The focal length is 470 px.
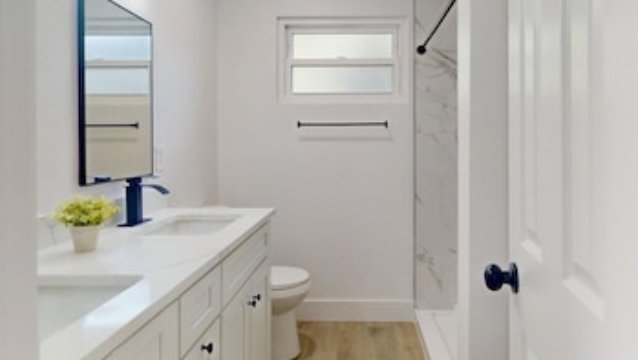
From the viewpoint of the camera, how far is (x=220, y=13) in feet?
10.7

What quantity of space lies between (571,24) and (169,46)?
2.29 metres

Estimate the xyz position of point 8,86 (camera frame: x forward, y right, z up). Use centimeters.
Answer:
(39, -25, 8)

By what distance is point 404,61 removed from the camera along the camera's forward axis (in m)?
3.21

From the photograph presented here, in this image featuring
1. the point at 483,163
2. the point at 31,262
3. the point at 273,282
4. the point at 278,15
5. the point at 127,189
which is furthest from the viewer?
the point at 278,15

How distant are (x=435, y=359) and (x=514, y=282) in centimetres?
166

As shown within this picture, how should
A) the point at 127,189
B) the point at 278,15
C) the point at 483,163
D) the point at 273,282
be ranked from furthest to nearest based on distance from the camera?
the point at 278,15 → the point at 273,282 → the point at 127,189 → the point at 483,163

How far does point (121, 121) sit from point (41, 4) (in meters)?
0.62

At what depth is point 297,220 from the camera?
3.35 m

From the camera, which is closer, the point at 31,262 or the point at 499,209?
the point at 31,262

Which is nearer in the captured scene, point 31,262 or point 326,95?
point 31,262

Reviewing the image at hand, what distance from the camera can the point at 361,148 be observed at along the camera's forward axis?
3279mm

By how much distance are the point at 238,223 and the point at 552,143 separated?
158 cm

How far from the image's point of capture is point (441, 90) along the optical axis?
10.4 feet

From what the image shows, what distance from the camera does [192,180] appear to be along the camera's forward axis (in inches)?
116

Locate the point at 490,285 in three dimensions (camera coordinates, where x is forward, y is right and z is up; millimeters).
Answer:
(1085, 404, -241)

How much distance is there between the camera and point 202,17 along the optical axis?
3.01 meters

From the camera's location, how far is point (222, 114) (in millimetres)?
3346

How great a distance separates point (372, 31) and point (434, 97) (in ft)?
2.16

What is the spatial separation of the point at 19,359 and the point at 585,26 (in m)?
0.76

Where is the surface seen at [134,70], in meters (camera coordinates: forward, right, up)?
(2.18, -0.83, 0.51)

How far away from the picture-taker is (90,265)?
1419 millimetres

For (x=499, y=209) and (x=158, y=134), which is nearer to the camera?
(x=499, y=209)
